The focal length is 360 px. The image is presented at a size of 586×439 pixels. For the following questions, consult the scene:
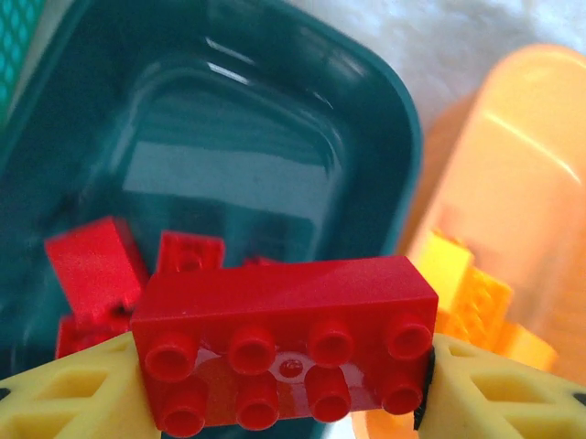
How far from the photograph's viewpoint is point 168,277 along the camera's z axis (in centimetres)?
8.1

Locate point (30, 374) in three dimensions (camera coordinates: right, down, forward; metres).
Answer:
(-0.049, 0.029, 0.068)

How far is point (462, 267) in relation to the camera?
21.0cm

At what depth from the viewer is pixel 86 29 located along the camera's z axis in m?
0.14

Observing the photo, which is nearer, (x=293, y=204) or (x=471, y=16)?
(x=293, y=204)

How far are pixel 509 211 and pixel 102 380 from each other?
271 mm

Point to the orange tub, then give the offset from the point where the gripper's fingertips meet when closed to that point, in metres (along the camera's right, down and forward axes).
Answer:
(522, 174), offset (0.168, -0.069, 0.163)

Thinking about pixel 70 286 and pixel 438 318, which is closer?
pixel 70 286

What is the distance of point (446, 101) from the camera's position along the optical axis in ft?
0.82

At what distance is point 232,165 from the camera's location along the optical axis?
0.21 metres

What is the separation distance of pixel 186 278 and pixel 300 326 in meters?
0.03

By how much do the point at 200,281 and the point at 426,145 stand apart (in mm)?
193

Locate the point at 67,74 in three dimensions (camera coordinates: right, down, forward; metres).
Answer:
(-0.091, -0.061, 0.147)

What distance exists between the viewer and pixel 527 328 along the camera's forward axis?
0.834ft

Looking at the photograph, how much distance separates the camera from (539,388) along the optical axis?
0.06 meters

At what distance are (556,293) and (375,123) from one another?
19.1 cm

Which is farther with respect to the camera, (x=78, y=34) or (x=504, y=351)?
(x=504, y=351)

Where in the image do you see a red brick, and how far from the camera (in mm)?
(284, 347), 75 mm

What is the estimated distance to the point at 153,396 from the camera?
0.06m

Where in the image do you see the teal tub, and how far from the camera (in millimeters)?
(385, 118), 182 millimeters
